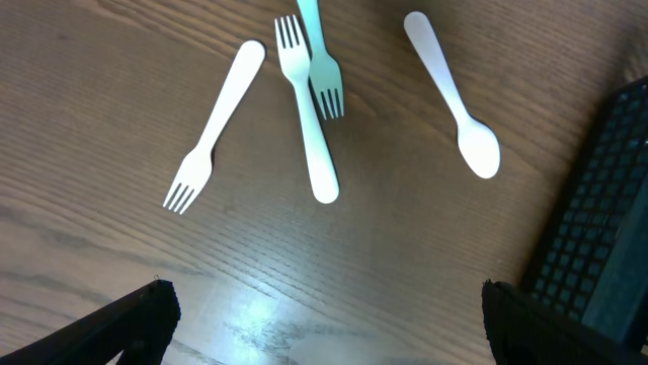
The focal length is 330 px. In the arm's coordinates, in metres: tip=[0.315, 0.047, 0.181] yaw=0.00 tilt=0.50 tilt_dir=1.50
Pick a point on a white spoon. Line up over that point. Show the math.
White spoon: at (476, 137)
Spot straight below the gripper: (316, 230)
Error right in the image ≈ 0.138 m
Error up in the image ≈ 0.083 m
Image right, in the arm's axes = (cos(yaw), sin(yaw)) = (cos(0.00), sin(0.00)) = (1.000, 0.000)
Image up, in the arm's axes = (-sin(yaw), cos(yaw)) = (0.000, 1.000)
Move = error right · image right + error up · image up = 0.138 · (1.000, 0.000) + 0.083 · (0.000, 1.000) = (0.138, 0.083) m
Goal = tip + move = (0.315, 0.047) + (0.138, 0.083) = (0.453, 0.130) m
Length of the move = √(0.138² + 0.083²) = 0.161 m
Lined up to begin with (within 0.02 m)? 0.161 ≥ 0.02, so no
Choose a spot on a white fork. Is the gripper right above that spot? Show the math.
White fork: at (192, 176)
Spot straight below the gripper: (316, 230)
Error right in the image ≈ -0.108 m
Error up in the image ≈ 0.045 m
Image right, in the arm's axes = (cos(yaw), sin(yaw)) = (cos(0.00), sin(0.00)) = (1.000, 0.000)
Image up, in the arm's axes = (-sin(yaw), cos(yaw)) = (0.000, 1.000)
Move = error right · image right + error up · image up = -0.108 · (1.000, 0.000) + 0.045 · (0.000, 1.000) = (-0.108, 0.045) m
Goal = tip + move = (0.315, 0.047) + (-0.108, 0.045) = (0.207, 0.092) m
Length of the move = √((-0.108)² + 0.045²) = 0.117 m
Lined up (within 0.02 m)? 0.117 ≥ 0.02, so no
